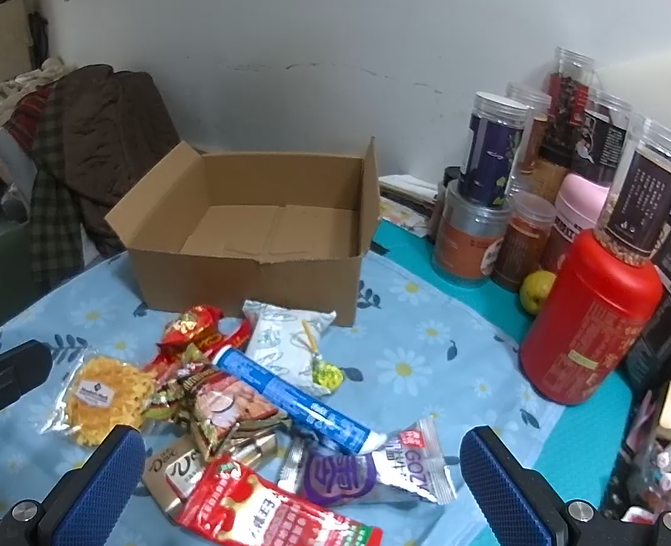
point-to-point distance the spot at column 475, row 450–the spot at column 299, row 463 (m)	0.189
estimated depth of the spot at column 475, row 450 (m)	0.093
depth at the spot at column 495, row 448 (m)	0.087
